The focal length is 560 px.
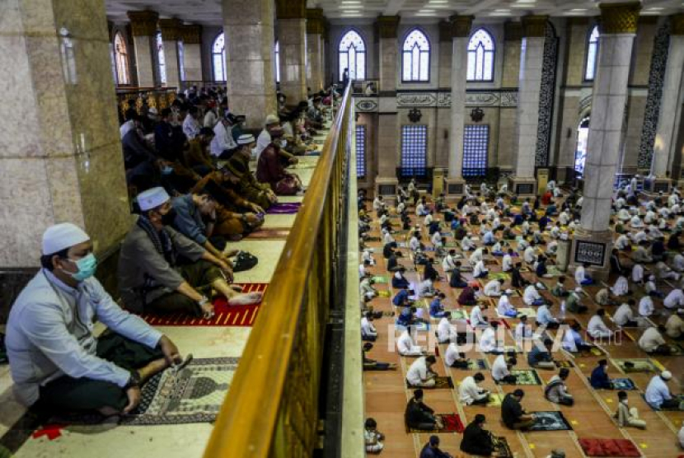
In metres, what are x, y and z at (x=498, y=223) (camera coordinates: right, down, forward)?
(4.44, -0.15, 15.93)

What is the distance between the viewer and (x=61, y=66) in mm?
2869

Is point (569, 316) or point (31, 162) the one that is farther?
point (569, 316)

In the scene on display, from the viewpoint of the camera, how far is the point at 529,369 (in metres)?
8.78

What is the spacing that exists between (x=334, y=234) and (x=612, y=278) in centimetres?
1116

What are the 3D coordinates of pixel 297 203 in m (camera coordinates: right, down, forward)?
(-0.47, -0.27, 5.95)

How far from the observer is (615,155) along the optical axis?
11.5 metres

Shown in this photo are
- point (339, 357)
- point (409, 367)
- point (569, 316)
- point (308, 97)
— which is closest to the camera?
point (339, 357)

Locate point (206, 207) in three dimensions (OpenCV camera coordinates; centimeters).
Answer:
(-101, -16, 418)

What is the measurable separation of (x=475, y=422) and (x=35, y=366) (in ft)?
18.2

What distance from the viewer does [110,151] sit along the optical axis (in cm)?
341

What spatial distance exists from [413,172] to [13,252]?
19366 millimetres

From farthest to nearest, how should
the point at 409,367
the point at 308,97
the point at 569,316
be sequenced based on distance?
the point at 308,97 > the point at 569,316 > the point at 409,367

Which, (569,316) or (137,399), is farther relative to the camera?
(569,316)

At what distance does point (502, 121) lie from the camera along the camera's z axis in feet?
69.2

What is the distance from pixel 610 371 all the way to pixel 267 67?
6.93 metres

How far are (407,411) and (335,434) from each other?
19.6 feet

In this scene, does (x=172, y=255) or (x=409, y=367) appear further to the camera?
(x=409, y=367)

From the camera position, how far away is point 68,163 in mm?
2992

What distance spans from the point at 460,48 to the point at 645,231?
25.5 feet

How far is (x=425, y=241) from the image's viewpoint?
1505 centimetres

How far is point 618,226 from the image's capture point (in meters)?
15.1

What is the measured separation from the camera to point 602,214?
1188 centimetres
